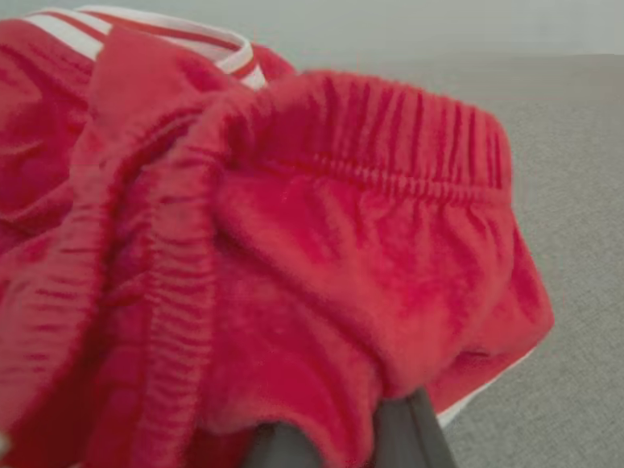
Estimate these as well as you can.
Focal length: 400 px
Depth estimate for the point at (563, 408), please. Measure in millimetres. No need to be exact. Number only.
145

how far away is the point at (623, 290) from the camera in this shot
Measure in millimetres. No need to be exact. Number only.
185

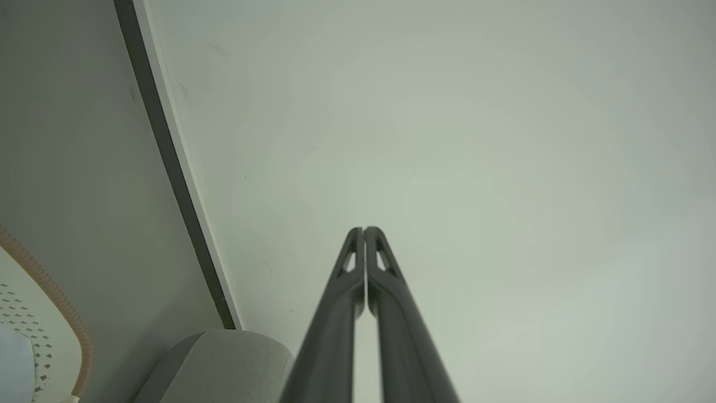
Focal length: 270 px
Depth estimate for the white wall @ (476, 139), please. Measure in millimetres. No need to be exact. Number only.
604

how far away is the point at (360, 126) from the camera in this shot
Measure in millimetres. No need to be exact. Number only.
602

